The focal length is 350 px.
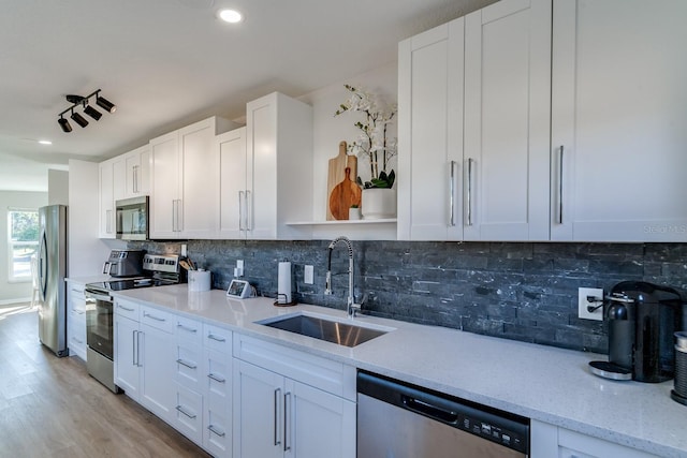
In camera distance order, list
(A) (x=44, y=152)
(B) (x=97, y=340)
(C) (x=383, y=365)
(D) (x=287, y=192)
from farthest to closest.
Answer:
1. (A) (x=44, y=152)
2. (B) (x=97, y=340)
3. (D) (x=287, y=192)
4. (C) (x=383, y=365)

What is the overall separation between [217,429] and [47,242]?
375cm

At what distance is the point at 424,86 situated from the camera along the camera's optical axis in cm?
161

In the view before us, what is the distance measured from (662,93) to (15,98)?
3.77m

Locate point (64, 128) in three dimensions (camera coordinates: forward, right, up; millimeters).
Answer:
(2809, -2222, 805)

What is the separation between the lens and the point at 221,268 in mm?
3191

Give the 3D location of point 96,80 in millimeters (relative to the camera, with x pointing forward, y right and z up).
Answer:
(2322, -1632, 977)

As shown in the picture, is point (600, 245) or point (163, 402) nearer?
point (600, 245)

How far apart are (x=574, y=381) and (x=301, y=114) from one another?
2128 millimetres

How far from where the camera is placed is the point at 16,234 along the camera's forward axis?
24.5ft

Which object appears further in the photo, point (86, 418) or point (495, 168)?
point (86, 418)

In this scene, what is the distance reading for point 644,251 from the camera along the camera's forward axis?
1.32 metres

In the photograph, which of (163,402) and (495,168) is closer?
(495,168)

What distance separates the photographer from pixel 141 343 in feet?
8.93

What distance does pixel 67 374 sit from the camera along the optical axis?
11.8 feet

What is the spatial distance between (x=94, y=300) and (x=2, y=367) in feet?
5.32

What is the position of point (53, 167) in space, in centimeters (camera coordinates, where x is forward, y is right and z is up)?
(521, -430, 91)

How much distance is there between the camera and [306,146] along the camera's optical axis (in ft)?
8.19

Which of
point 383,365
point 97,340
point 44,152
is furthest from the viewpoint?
point 44,152

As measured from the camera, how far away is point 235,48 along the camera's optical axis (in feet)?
6.37

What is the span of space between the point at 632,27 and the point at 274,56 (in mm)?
1649

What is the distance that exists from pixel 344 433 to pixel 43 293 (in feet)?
15.7

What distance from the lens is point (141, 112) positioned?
9.62 ft
